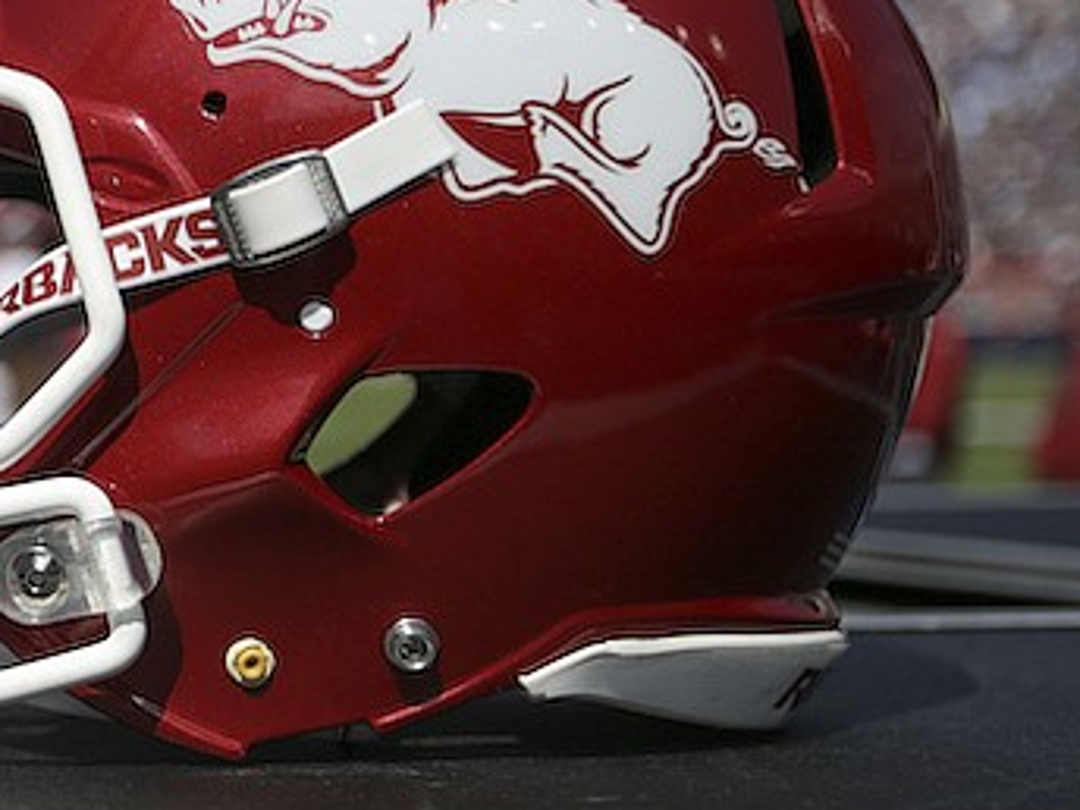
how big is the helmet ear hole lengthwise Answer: A ruler laid along the helmet ear hole would read about 6.3 cm.
